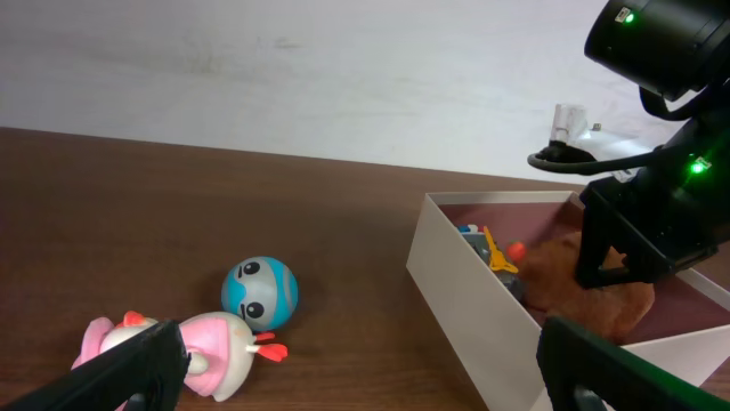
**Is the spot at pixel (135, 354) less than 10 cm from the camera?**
Yep

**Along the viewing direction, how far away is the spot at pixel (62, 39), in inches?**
Approximately 20 in

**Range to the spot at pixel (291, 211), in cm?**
Approximately 47 cm

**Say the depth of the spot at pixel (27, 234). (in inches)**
Approximately 14 in

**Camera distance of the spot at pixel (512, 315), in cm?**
Approximately 25 cm

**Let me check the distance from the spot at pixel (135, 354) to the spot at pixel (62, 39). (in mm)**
Approximately 619 mm

